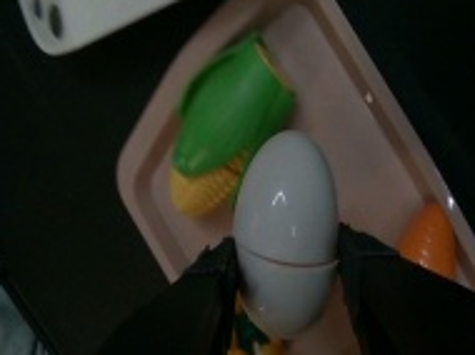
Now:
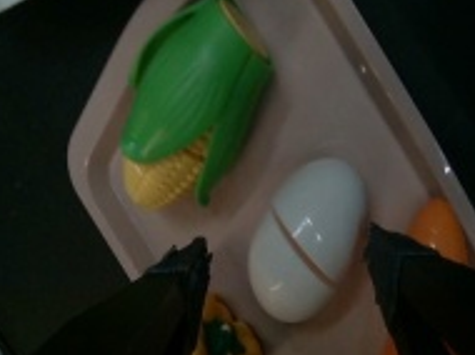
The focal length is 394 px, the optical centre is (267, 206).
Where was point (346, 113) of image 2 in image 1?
[356, 136]
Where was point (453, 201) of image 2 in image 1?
[447, 209]
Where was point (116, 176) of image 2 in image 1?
[157, 188]
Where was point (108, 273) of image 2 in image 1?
[147, 274]
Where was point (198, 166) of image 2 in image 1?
[234, 179]
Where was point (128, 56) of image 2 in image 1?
[174, 87]
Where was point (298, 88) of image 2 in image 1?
[317, 115]
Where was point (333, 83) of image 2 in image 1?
[346, 111]
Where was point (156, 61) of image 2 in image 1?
[202, 92]
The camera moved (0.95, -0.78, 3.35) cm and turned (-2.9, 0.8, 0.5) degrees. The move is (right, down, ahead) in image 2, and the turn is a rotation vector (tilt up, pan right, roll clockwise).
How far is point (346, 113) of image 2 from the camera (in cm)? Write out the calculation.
Same point in image 1: (356, 136)
Lens distortion: small, but non-square pixels can throw off triangulation
Depth ~ 17.1 cm
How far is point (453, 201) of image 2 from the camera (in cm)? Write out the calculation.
Same point in image 1: (447, 209)
Lens distortion: small
Corrected for the turn = (447, 209) rotated by (2.9, -0.8, -0.5) degrees = (440, 188)
Disparity in x = 440 - 453 = -13 px
Pixels from centre = 440 - 267 = 173 px
Depth = (focal length * move right - pixels from centre * move ahead) / disparity = (394 * 0.95 - 173 * 3.35) / (-13) = (374.3 - 579.55) / (-13) = -205.25 / (-13) = 15.8 cm
